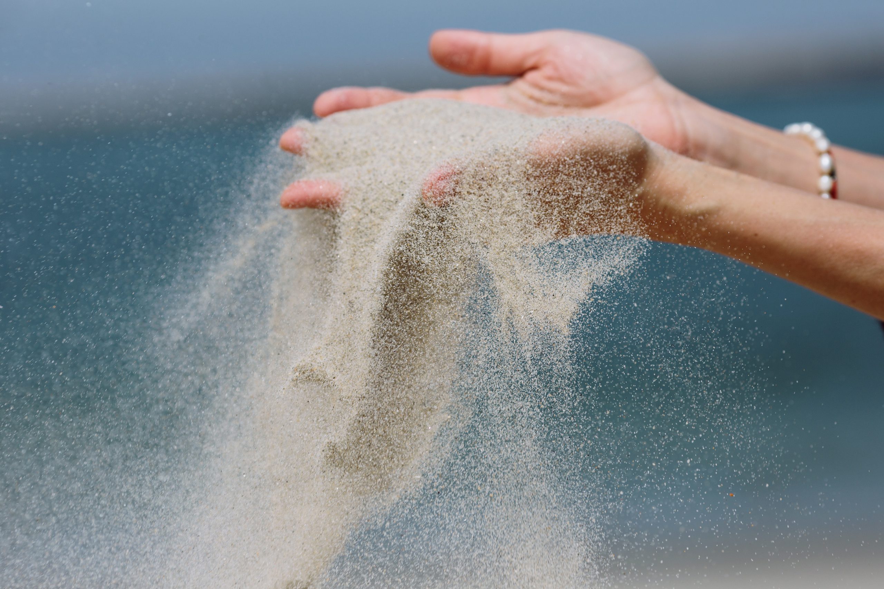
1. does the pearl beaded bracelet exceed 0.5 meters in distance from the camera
no
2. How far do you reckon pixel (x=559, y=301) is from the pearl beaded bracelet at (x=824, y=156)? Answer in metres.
roughly 0.172 meters
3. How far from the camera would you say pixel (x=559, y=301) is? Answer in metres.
roughly 0.202 meters
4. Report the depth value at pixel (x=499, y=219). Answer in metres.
roughly 0.202 meters
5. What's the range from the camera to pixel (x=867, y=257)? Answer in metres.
roughly 0.203 meters
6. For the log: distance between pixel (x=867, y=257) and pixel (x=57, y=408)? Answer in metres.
roughly 0.281 meters
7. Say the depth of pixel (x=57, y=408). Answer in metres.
roughly 0.229 meters
